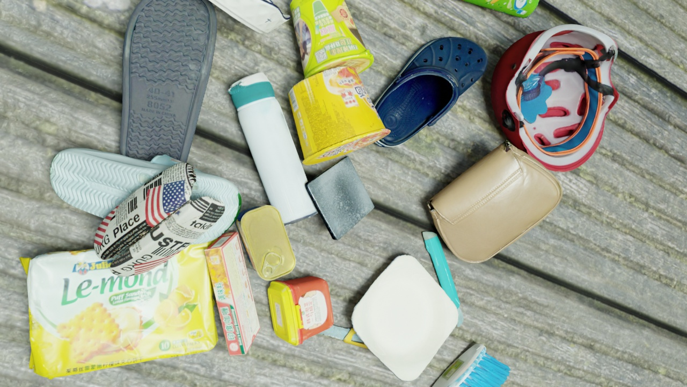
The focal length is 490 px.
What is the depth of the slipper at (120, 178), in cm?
65.2
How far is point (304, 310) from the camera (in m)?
0.701
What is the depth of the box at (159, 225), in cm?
60.0
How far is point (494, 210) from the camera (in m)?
0.771
